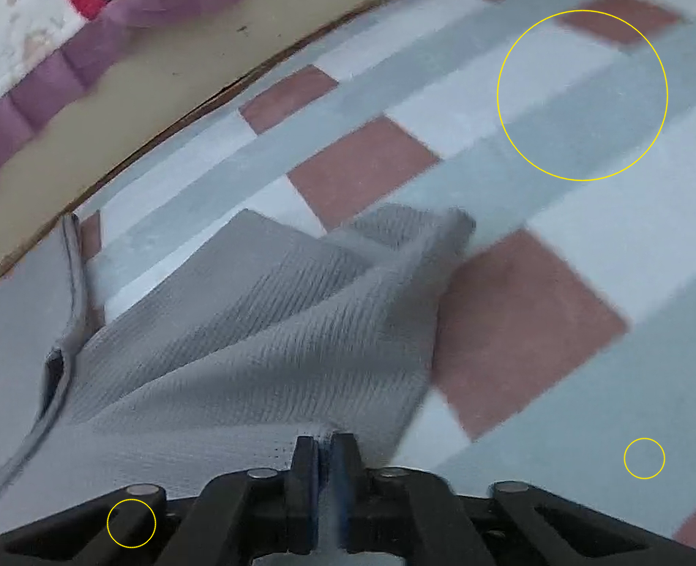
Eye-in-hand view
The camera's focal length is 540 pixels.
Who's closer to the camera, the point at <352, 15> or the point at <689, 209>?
The point at <689, 209>.

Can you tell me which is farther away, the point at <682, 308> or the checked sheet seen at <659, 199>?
The checked sheet seen at <659, 199>.

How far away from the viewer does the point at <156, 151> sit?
0.471 meters.

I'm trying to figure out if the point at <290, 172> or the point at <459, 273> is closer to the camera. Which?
The point at <459, 273>.

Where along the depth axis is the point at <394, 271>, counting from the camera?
0.202 meters.

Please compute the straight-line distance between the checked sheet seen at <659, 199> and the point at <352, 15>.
0.355 meters.

